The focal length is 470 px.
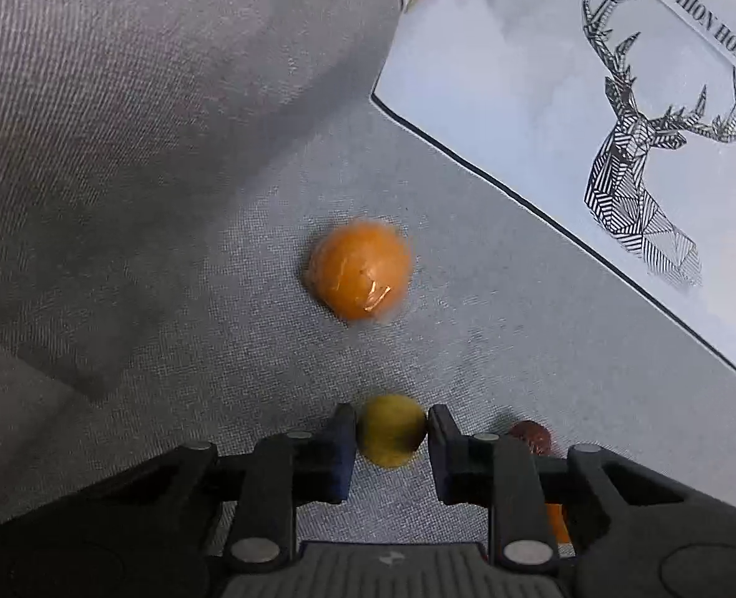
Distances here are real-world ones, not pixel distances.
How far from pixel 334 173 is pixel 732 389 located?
1.028ft

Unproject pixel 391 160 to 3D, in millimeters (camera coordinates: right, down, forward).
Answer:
(11, -71, 233)

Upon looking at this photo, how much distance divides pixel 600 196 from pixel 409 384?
0.197m

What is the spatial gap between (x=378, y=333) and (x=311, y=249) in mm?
45

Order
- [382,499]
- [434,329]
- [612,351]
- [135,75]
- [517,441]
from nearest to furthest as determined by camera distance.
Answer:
[135,75], [517,441], [382,499], [434,329], [612,351]

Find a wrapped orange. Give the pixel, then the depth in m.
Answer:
[359,278], 0.171 m

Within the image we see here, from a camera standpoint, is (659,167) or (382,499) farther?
(659,167)

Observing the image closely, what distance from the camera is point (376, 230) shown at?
178 mm

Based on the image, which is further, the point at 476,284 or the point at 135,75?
the point at 476,284

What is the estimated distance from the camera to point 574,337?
22.8cm

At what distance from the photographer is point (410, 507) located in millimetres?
165

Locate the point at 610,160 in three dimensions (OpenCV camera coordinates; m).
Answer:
(0.172, -0.100, 0.290)

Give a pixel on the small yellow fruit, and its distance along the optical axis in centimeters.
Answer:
(391, 431), 14.5 centimeters

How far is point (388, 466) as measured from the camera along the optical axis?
0.496ft

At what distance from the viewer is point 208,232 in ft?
0.549

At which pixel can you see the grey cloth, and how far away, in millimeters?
[158, 197], 117 millimeters

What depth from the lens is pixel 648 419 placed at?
0.731 ft

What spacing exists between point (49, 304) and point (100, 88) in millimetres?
56

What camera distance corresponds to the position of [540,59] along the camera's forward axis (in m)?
0.291

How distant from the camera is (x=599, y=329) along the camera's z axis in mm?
237
